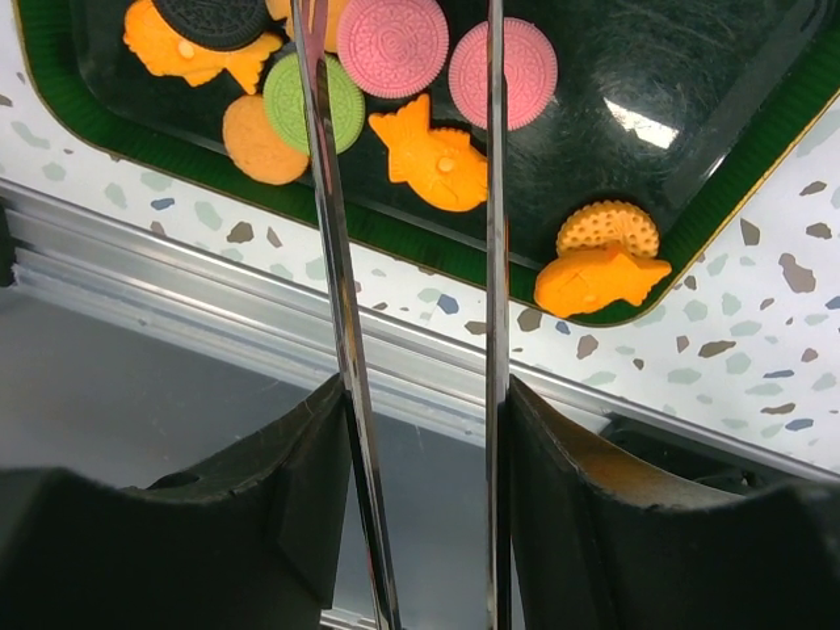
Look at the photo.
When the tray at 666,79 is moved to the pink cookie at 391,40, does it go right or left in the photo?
Left
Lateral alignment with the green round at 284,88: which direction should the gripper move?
Left
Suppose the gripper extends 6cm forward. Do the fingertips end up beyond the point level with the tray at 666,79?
Nope
